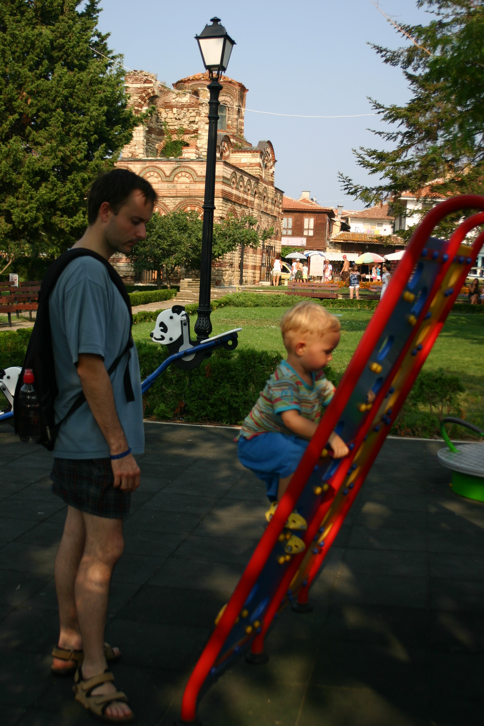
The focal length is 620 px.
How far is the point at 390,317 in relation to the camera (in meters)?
1.88

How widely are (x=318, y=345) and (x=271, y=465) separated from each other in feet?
1.73

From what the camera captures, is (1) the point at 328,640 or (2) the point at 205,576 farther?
(2) the point at 205,576

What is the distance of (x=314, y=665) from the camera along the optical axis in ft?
8.40

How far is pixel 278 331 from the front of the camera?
1689 cm

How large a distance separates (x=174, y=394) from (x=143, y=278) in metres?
31.3

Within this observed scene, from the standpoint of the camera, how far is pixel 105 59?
85.0 ft

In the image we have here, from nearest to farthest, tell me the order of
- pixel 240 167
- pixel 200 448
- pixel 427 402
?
pixel 200 448 → pixel 427 402 → pixel 240 167

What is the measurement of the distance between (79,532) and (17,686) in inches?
24.9

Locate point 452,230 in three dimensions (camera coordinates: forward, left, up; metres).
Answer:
(20.05, -6.84, 4.29)

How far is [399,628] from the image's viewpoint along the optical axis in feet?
9.33

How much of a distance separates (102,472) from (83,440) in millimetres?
139

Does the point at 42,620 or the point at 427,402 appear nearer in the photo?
the point at 42,620

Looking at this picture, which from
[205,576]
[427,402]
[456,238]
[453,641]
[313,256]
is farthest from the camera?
[313,256]

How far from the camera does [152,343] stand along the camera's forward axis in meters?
8.79

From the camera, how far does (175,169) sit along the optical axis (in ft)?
118

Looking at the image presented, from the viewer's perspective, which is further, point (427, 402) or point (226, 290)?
point (226, 290)

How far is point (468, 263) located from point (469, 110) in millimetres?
9058

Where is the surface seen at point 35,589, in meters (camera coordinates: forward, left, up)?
(3.18, 1.06, -1.16)

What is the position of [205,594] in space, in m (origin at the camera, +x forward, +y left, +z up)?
(3.13, 0.19, -1.17)

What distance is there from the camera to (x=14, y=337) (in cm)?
827

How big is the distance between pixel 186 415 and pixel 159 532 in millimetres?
3350

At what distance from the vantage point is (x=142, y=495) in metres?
4.55
